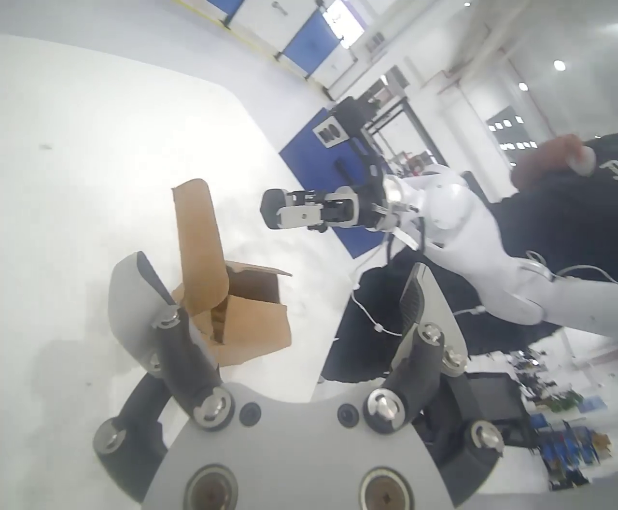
Which is further into the scene, the spot at pixel x=185, y=135 or the spot at pixel x=172, y=236?
Answer:
That's the spot at pixel x=185, y=135.
What distance is there between the spot at pixel x=501, y=381 and the spot at pixel x=354, y=157?
Answer:
Around 176 cm, point to point.
What's the range from the camera to the spot at pixel x=462, y=37?
Answer:
Its depth is about 481 cm.
How far does the spot at pixel x=354, y=157 lie from the point of view of this shot?
Answer:
Roughly 61 cm.
I need the actual distance from the spot at pixel x=462, y=37 to the spot at pixel x=281, y=131, not the on-screen one.
Answer:
Best guess: 574 cm.
